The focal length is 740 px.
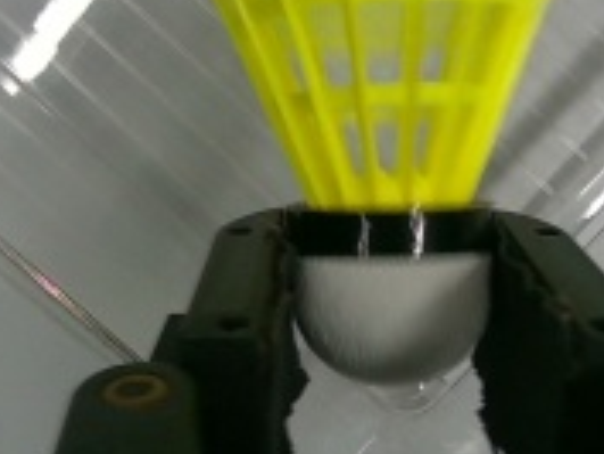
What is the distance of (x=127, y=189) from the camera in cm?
16.8

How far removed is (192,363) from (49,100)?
11.1 centimetres

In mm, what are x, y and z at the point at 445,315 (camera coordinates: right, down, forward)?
(18, 11, 90)

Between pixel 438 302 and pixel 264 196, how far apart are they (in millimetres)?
83

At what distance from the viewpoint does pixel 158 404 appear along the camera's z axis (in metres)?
0.07

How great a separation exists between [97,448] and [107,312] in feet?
0.37

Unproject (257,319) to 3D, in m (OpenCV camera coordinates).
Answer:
(-0.005, 0.010, 0.077)

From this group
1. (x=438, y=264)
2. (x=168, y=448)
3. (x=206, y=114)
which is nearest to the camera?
(x=168, y=448)

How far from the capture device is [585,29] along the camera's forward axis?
160mm

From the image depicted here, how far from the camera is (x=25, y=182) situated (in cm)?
16.9

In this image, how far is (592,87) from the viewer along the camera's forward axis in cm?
16.1

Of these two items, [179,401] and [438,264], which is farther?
[438,264]

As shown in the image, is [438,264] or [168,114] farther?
[168,114]

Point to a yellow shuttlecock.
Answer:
(380, 46)

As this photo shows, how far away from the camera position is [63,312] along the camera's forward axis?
0.566 ft

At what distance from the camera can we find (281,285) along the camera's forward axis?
8.9cm

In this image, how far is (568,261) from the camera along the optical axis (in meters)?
0.09

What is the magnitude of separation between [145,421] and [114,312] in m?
0.11
